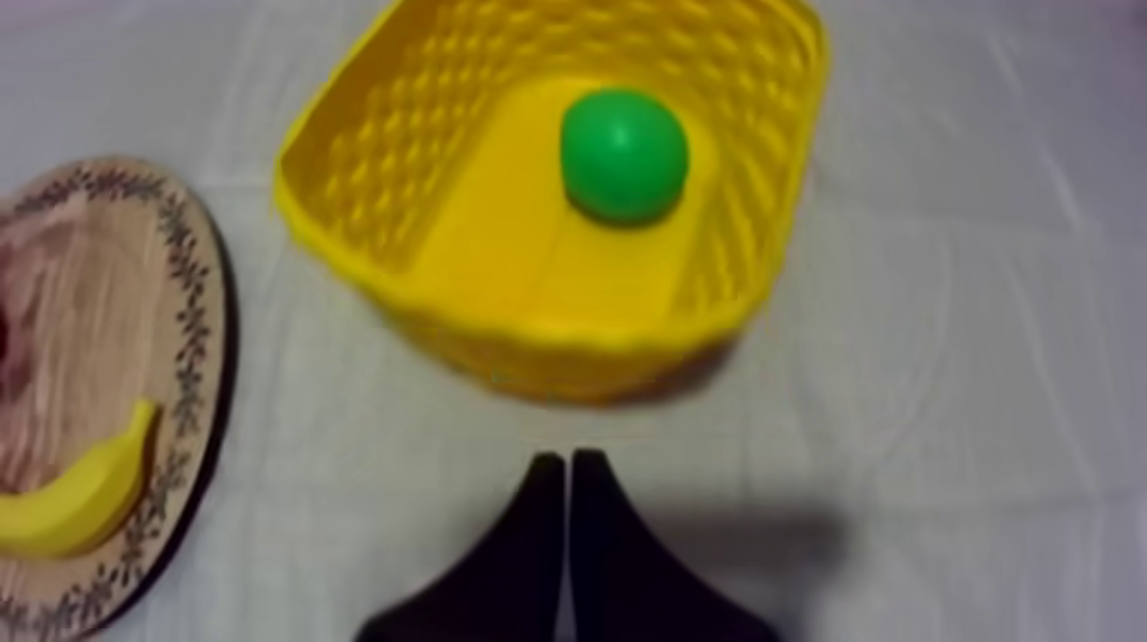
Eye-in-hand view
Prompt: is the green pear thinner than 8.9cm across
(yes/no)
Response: yes

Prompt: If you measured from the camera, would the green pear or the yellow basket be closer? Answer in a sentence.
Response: Of the green pear and the yellow basket, nearest the camera position is the yellow basket.

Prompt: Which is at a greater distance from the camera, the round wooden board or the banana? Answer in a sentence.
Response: Seen from the camera, of the round wooden board and the banana the further one is the round wooden board.

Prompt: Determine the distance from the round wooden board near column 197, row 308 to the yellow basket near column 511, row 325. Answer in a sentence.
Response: The yellow basket lies at a distance from the round wooden board of about 20.1cm.

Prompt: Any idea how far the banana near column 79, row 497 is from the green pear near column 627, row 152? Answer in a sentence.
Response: Measured in 3D, the distance from the banana to the green pear is 29.6cm.

